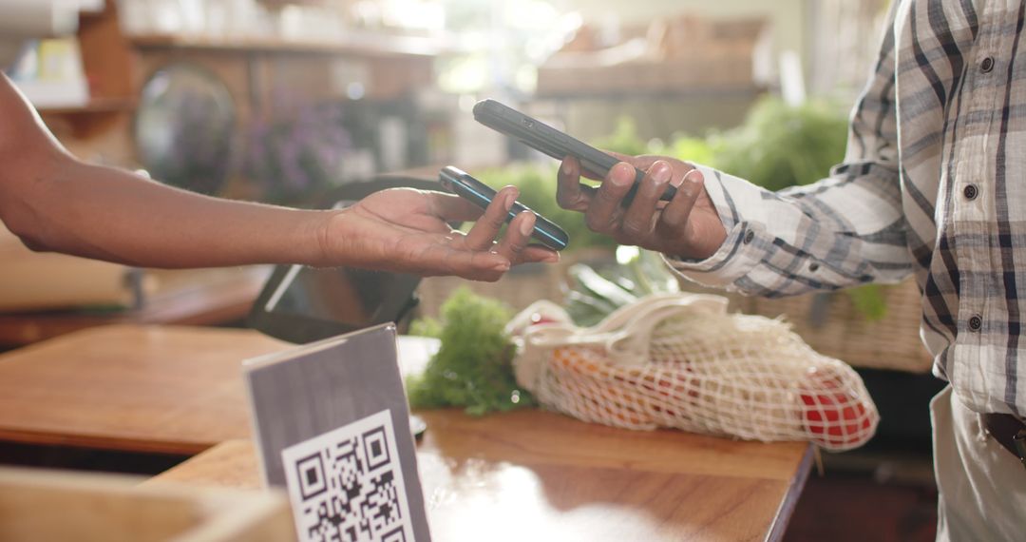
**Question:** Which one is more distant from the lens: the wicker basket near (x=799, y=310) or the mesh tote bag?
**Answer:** the wicker basket

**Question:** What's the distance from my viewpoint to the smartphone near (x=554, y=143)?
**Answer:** about 101.0 cm

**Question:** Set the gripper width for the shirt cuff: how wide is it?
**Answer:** about 8.2 cm

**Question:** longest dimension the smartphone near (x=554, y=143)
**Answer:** about 14.5 cm

